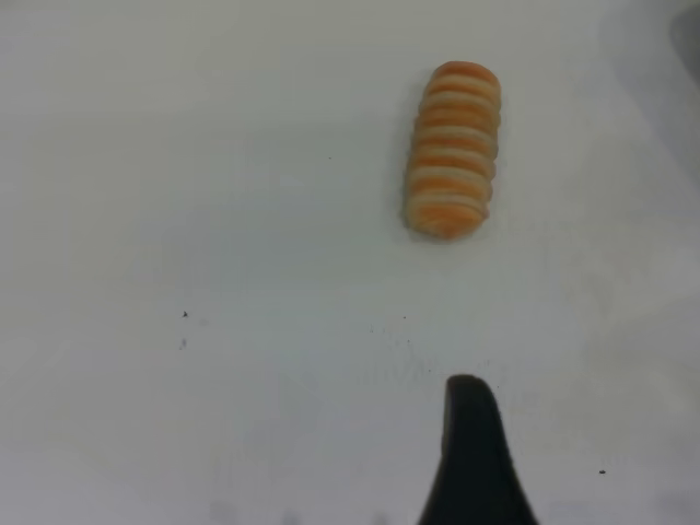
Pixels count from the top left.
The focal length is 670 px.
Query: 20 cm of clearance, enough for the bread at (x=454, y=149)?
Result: yes
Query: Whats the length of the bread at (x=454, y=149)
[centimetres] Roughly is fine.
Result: 13 cm
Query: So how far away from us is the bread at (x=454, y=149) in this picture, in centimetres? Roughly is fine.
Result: 48 cm
